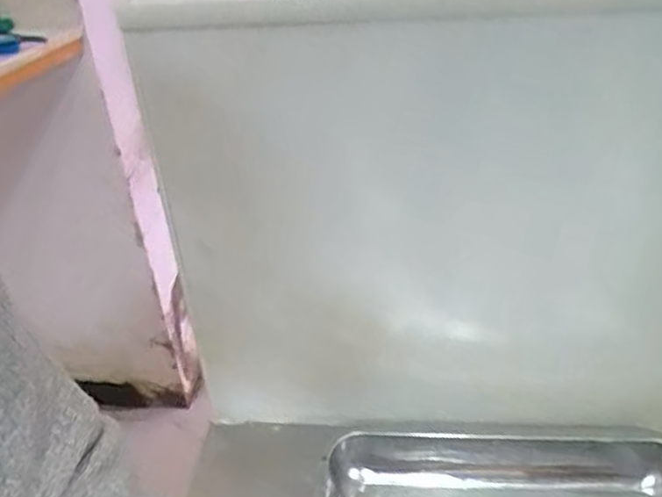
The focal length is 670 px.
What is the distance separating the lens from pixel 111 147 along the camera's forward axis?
1217 mm

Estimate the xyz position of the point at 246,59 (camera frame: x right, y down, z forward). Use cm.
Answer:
(-5.9, -13.2, 46.3)

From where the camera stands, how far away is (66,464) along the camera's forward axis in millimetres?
312

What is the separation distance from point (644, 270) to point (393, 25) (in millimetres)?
339

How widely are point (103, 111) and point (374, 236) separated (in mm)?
776

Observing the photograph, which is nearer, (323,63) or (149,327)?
(323,63)

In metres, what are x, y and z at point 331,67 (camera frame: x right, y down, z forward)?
(0.000, -0.120, 0.444)

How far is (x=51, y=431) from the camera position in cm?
30.9

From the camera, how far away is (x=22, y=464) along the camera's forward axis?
0.29m

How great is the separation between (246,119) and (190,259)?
0.16m

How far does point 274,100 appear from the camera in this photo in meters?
0.49

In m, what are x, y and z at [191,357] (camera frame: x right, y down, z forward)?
(-0.365, 0.286, 1.750)

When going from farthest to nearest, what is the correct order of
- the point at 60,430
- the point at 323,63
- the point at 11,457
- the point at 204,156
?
the point at 204,156 > the point at 323,63 > the point at 60,430 > the point at 11,457

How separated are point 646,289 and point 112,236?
41.36 inches

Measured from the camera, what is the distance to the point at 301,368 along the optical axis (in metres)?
0.68

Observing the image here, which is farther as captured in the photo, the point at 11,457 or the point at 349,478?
the point at 349,478

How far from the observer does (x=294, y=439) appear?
2.345 feet

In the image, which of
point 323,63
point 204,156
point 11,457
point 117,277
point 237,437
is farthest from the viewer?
point 117,277

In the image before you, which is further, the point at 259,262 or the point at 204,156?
the point at 259,262

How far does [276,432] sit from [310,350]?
0.383 feet

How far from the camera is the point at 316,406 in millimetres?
711

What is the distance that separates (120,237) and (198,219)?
2.809 ft

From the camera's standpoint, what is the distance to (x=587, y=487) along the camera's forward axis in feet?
2.09
